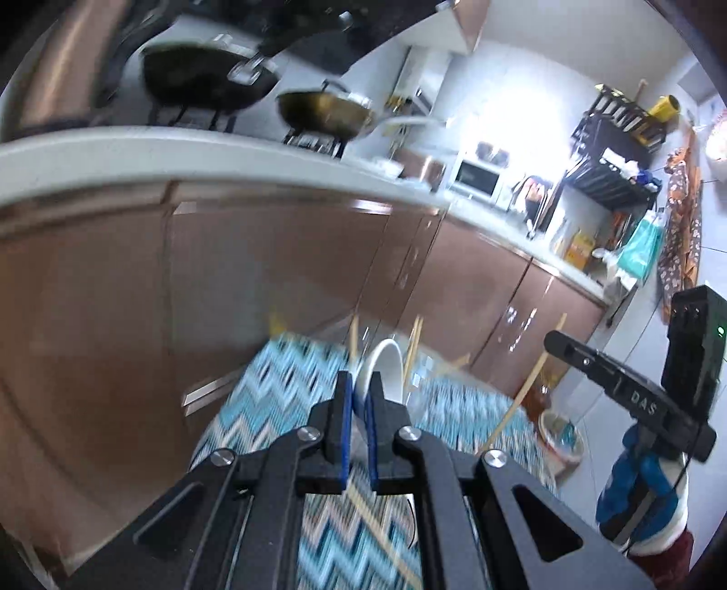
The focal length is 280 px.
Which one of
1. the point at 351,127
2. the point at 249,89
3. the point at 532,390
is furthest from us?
the point at 532,390

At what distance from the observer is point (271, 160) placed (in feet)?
0.989

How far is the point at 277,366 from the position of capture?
18.23 inches

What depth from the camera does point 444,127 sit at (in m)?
1.497

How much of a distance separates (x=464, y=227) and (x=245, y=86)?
1.052 meters

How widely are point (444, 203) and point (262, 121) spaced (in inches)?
31.05

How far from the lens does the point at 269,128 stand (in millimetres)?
831

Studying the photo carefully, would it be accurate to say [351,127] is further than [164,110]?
Yes

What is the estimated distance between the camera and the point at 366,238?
0.657 m

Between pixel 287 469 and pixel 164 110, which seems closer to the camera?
pixel 287 469

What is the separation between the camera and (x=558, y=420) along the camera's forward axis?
0.889m

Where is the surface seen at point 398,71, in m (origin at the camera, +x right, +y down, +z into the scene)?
(0.218, -1.330, 1.157)

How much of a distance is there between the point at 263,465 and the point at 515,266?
1.264 m

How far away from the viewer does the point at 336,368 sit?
0.507 meters

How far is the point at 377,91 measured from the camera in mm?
1159

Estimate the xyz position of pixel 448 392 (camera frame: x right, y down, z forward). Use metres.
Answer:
(0.187, 0.183, 0.549)

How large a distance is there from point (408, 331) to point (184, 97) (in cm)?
135.7

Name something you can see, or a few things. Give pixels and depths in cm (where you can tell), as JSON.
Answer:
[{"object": "white ceramic spoon", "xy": [386, 368]}, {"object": "zigzag cloth", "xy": [273, 400], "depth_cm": 39.6}]
